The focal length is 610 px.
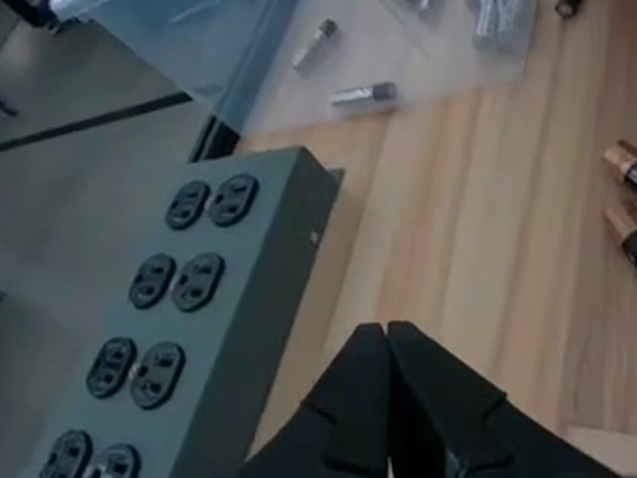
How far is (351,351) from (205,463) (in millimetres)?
207

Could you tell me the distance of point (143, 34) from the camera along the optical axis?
13.46 inches

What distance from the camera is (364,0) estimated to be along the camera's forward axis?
0.296 m

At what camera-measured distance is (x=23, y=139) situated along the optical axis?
329.8 cm

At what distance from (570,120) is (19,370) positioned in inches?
85.99

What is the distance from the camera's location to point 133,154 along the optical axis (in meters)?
2.433

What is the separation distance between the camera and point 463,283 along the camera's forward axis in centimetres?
27.2

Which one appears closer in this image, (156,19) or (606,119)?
(606,119)

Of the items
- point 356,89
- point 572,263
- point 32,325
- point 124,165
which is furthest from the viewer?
point 124,165

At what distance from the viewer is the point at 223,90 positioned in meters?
0.388

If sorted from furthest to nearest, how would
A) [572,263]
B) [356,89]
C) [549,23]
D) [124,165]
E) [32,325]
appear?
[124,165] > [32,325] > [356,89] > [549,23] > [572,263]

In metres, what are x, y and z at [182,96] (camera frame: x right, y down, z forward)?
(-0.553, -0.578, 2.468)

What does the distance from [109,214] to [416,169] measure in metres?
2.150

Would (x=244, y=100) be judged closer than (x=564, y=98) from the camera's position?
No

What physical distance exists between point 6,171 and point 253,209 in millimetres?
3278

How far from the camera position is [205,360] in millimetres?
282

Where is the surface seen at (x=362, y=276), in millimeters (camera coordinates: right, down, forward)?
(22, 19, 307)

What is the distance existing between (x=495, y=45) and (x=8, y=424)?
2.069 metres

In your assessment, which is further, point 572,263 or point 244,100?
point 244,100

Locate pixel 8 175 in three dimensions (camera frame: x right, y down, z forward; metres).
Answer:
(-1.606, -0.330, 3.127)

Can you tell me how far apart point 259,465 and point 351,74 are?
310 mm

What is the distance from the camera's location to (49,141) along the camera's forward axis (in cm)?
304.5

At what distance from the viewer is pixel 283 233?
31.6 cm
